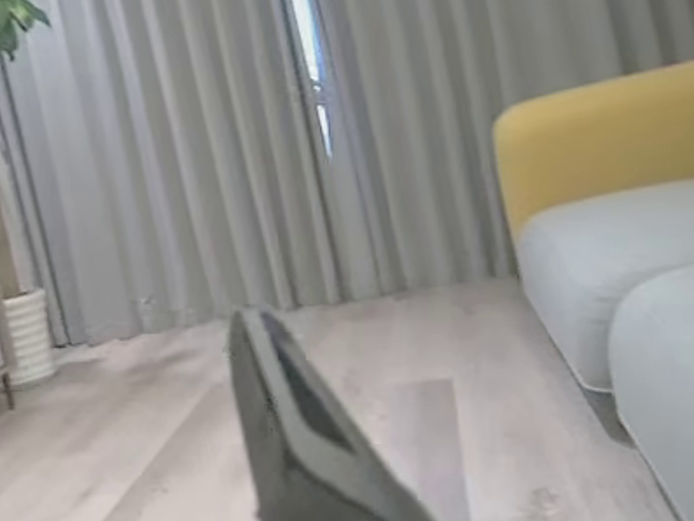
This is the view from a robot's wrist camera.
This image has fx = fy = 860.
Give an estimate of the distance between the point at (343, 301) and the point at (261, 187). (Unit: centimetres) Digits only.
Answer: 60.6
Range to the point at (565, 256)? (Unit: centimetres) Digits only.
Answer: 209.3
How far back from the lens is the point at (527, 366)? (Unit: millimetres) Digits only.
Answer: 2488
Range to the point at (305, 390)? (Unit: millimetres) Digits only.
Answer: 94
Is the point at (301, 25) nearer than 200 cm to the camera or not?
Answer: No
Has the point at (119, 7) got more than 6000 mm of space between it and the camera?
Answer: No
